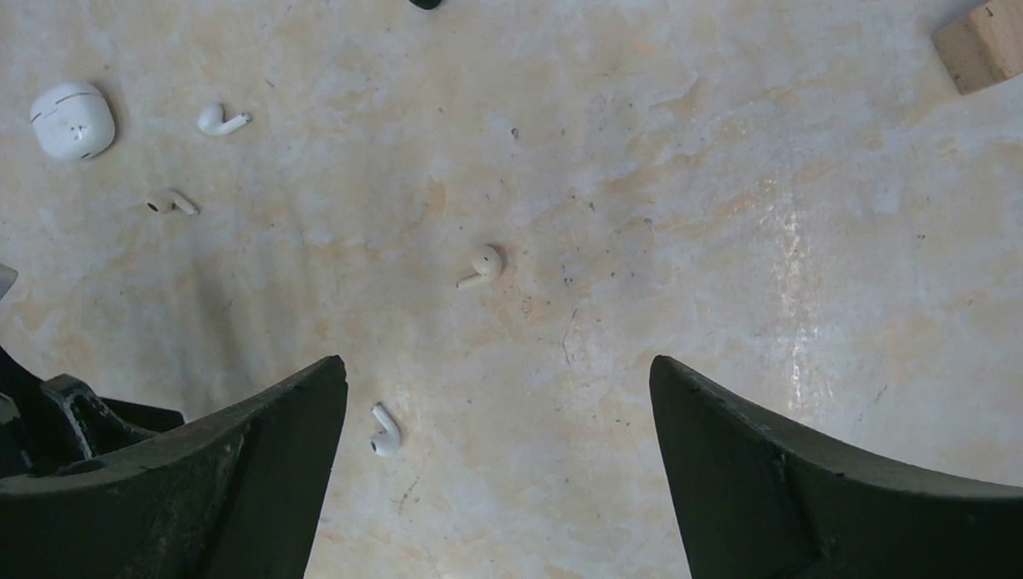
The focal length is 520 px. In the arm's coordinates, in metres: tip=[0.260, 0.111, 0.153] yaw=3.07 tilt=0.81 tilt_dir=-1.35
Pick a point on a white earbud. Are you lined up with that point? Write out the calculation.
White earbud: at (211, 123)
Spot straight below the gripper: (578, 306)
Offset right in the image ≈ -0.224 m
Offset up in the image ≈ 0.106 m
Image right, in the arm's axes = (cos(yaw), sin(yaw)) = (cos(3.07), sin(3.07)) = (-0.997, 0.072)
Image up, in the arm's axes = (-sin(yaw), cos(yaw)) = (-0.072, -0.997)
Move = offset right × image right + offset up × image up = -0.224 × (-0.997, 0.072) + 0.106 × (-0.072, -0.997) = (0.216, -0.122) m
New position = tip + move = (0.260, 0.111) + (0.216, -0.122) = (0.476, -0.011) m
Distance to move = √(0.216² + (-0.122)²) = 0.248 m
Lined up (within 0.02 m)? 0.248 ≥ 0.02, so no
